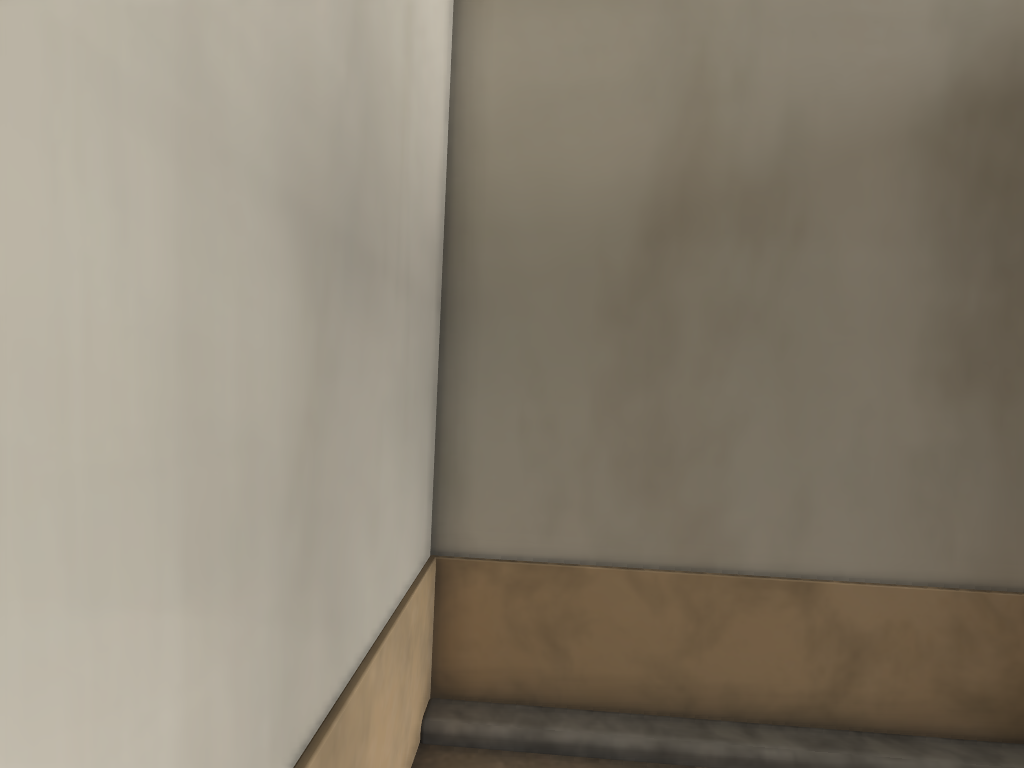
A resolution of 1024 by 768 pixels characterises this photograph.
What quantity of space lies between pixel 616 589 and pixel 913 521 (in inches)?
12.26

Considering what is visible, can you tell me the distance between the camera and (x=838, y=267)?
584 millimetres

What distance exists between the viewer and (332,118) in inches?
11.54

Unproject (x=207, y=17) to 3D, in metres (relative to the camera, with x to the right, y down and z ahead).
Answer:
(-0.100, -0.120, 0.186)

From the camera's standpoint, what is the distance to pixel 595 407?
60.0cm

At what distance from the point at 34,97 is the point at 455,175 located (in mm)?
508

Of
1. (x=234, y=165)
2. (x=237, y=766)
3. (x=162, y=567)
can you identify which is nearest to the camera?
(x=162, y=567)

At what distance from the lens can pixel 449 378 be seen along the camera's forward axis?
23.98 inches

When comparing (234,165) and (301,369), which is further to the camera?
(301,369)

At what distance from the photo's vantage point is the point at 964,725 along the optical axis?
1.884 feet

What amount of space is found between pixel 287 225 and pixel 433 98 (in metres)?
0.342

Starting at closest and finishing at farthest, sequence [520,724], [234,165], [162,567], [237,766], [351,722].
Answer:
[162,567] < [234,165] < [237,766] < [351,722] < [520,724]

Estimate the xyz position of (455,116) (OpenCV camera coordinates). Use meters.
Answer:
(-0.060, -0.285, 0.605)

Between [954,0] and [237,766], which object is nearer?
[237,766]

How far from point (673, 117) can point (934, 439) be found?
42.6 cm

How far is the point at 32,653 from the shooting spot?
132 mm

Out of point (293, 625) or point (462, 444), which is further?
point (462, 444)

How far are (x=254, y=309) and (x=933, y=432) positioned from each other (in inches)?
25.39

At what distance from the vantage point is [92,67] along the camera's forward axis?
141 millimetres

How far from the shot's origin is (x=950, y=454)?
1.901 ft

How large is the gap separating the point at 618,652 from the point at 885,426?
0.361 metres

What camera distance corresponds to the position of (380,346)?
0.395 m

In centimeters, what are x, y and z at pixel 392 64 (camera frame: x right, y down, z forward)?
(-8.3, -22.1, 39.4)
